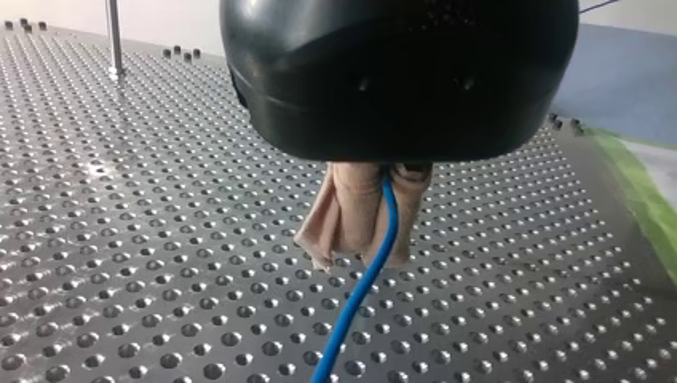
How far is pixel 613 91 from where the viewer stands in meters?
0.780

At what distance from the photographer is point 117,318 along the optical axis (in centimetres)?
23.6

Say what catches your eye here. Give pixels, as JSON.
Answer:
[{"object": "thin blue cable", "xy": [352, 311]}]

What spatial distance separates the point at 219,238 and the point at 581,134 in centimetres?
47.8

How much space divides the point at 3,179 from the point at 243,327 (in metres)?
0.219

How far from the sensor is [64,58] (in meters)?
0.587

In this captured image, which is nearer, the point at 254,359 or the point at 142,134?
the point at 254,359

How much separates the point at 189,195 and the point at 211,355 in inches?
6.05

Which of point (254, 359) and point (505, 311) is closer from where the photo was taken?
point (254, 359)

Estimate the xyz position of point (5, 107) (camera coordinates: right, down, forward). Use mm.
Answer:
(-305, -89, 437)

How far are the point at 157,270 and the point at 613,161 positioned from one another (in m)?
0.478

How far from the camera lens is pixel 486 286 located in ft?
0.992

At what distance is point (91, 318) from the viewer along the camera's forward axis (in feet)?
0.768

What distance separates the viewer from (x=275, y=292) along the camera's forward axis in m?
0.266

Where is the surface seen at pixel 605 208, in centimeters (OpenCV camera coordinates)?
(22.5, 0.1, 41.9)

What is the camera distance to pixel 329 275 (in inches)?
11.25

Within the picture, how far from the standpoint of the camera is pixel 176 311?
9.74 inches

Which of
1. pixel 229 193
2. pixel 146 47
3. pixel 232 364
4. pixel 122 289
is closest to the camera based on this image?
pixel 232 364
